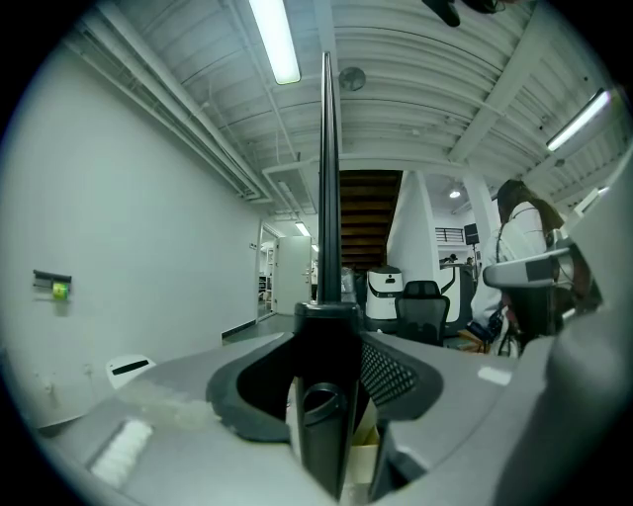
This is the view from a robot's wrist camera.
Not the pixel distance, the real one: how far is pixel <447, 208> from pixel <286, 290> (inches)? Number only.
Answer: 171.7
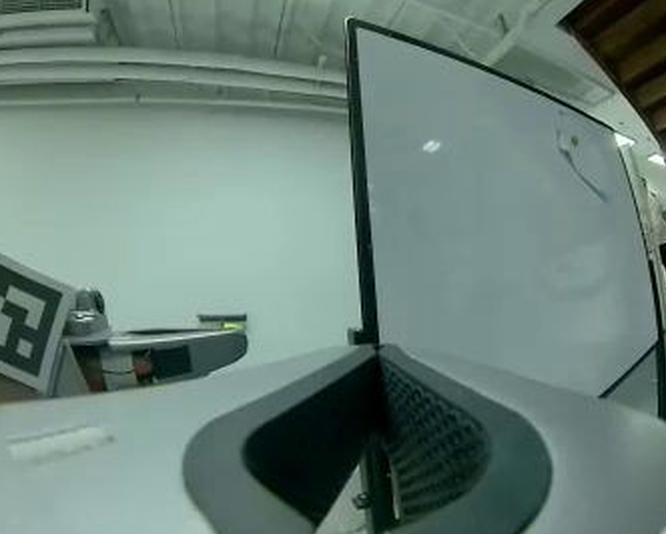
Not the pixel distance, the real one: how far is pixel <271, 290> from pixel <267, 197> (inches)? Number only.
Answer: 24.7
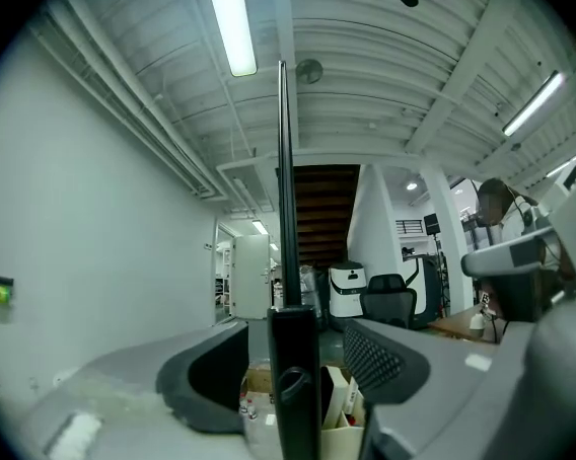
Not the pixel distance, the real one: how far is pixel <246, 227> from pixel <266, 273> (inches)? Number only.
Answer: 49.8
